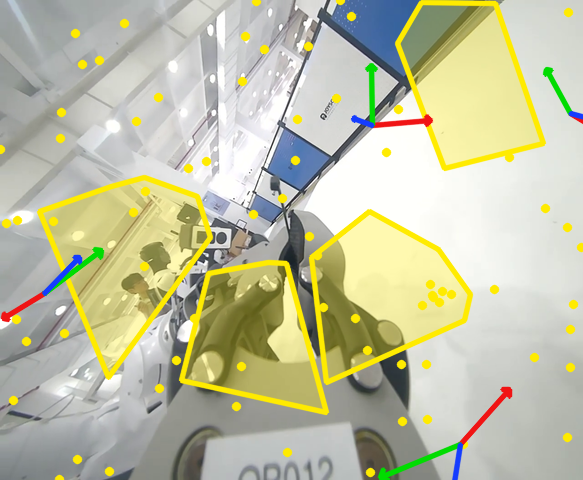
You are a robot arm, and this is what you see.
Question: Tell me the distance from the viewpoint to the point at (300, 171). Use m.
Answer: Estimated at 3.96 metres.

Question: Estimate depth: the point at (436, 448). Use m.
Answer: The point at (436, 448) sits about 0.12 metres away.

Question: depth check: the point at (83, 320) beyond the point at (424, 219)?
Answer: Yes.

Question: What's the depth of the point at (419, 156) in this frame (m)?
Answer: Its depth is about 0.30 metres.

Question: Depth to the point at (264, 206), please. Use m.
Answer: Estimated at 5.42 metres.

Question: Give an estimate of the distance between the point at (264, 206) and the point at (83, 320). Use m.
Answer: I'd say 6.82 metres.

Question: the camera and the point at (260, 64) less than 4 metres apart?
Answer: No.

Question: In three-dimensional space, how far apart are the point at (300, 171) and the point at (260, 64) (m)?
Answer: It comes to 6.14 metres.

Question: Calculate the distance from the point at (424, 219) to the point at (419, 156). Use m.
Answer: It comes to 0.12 metres.

